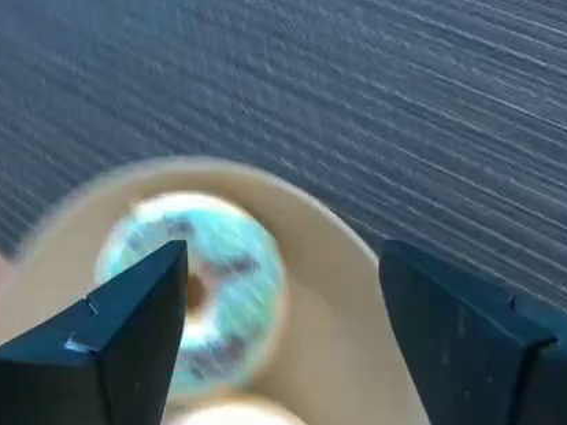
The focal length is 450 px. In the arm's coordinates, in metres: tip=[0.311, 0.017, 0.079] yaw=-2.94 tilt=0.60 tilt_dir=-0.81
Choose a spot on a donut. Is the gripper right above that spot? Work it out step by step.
Donut: at (236, 284)
Going straight down, the gripper lands at: (345, 261)
Offset right in the picture ≈ -0.041 m
Offset up in the picture ≈ -0.009 m
Picture right, in the arm's axes = (cos(yaw), sin(yaw)) = (cos(-2.94), sin(-2.94)) = (-0.980, -0.200)
Picture up, in the arm's axes = (-sin(yaw), cos(yaw)) = (0.200, -0.980)
Move = offset right × picture right + offset up × picture up = -0.041 × (-0.980, -0.200) + (-0.009) × (0.200, -0.980) = (0.038, 0.017) m
Goal = tip + move = (0.311, 0.017) + (0.038, 0.017) = (0.349, 0.034) m
Distance to move = √(0.038² + 0.017²) = 0.042 m
Lined up (within 0.02 m)? 0.042 ≥ 0.02, so no
